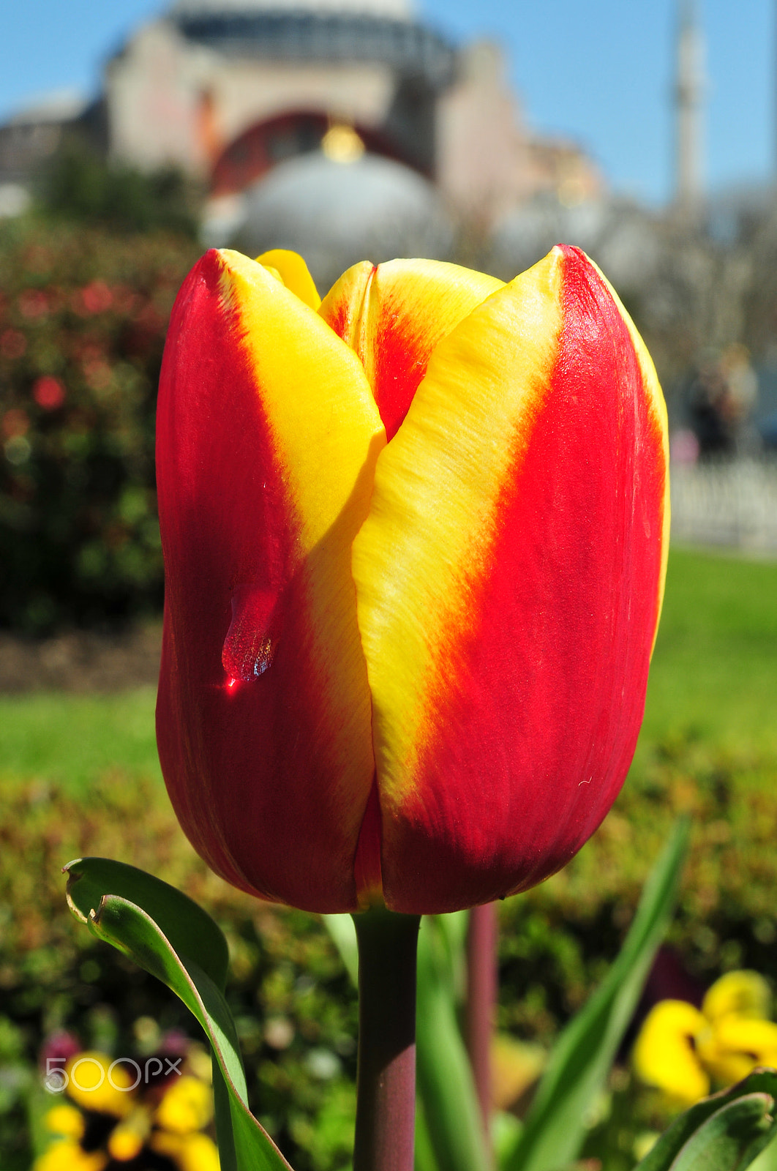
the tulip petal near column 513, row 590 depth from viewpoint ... 6.6 in
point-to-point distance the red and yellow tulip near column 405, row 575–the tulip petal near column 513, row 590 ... 0.4 in
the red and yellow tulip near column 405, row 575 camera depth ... 6.6 in
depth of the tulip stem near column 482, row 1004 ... 11.5 in
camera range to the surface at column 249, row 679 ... 6.7 in
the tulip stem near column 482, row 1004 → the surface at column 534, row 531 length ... 5.7 in
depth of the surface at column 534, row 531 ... 6.6 in
